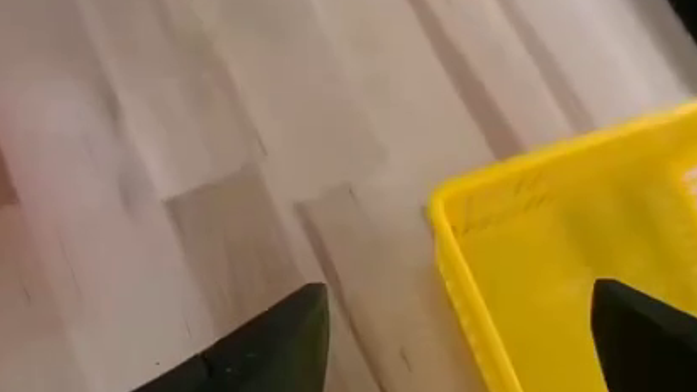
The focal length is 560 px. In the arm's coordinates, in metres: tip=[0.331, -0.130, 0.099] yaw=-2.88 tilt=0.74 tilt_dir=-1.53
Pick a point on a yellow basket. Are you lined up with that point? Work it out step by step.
Yellow basket: pixel (658, 277)
Where the gripper would land if lowered straight down: (384, 357)
Error right in the picture ≈ 0.125 m
Error up in the picture ≈ 0.038 m
Picture right, in the arm's axes = (cos(yaw), sin(yaw)) = (cos(-2.88), sin(-2.88)) = (-0.966, -0.259)
Picture up, in the arm's axes = (-sin(yaw), cos(yaw)) = (0.259, -0.966)
Move = error right · picture right + error up · picture up = 0.125 · (-0.966, -0.259) + 0.038 · (0.259, -0.966) = (-0.111, -0.069) m
Goal = tip + move = (0.331, -0.130) + (-0.111, -0.069) = (0.220, -0.199) m
Length of the move = √((-0.111)² + (-0.069)²) = 0.131 m
Lined up (within 0.02 m)? 0.131 ≥ 0.02, so no
